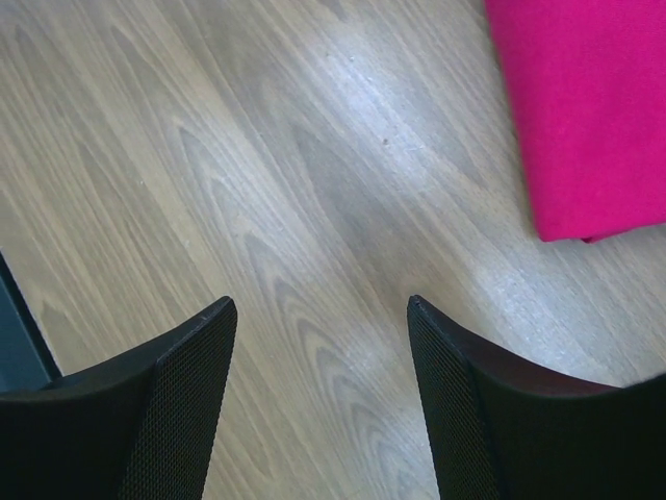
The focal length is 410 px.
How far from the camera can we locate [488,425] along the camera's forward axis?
71 millimetres

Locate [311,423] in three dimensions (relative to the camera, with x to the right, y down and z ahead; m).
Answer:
(-0.015, 0.107, 0.255)

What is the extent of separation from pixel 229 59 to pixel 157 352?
0.236 m

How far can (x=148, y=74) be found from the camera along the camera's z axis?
11.34 inches

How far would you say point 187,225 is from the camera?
0.279 meters

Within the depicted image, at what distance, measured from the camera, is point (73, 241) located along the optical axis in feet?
0.995

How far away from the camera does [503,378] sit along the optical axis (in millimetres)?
75

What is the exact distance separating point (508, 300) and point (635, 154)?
0.309ft

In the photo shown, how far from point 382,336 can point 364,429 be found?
0.058 m

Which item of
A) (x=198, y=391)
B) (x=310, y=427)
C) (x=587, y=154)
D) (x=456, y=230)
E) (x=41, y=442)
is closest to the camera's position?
(x=41, y=442)

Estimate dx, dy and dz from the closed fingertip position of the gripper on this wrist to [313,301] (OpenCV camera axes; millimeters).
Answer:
(-8, 11, 107)

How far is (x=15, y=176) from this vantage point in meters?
0.318

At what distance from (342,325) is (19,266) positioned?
0.264 m

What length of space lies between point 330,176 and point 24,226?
0.250 m

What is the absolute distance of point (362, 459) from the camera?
24.7 cm

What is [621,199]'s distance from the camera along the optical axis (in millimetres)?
197

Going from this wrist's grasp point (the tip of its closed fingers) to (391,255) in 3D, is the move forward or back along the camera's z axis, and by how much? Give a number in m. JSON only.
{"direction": "forward", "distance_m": 0.095}

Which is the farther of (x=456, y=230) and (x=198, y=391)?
(x=456, y=230)

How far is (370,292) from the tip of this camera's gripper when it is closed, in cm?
10.1

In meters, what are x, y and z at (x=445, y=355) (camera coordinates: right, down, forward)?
(0.027, 0.025, 0.099)

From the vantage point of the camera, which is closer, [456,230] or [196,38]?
[456,230]

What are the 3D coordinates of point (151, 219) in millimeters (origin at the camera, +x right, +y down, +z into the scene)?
(-130, -23, 286)

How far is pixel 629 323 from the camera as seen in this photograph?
8.35 inches

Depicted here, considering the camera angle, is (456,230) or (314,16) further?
(314,16)

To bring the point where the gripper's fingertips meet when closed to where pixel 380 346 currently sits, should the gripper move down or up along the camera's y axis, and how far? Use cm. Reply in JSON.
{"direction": "down", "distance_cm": 3.7}

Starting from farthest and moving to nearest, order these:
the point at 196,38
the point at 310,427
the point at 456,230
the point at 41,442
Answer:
1. the point at 196,38
2. the point at 310,427
3. the point at 456,230
4. the point at 41,442

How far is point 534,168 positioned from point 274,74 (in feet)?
0.552
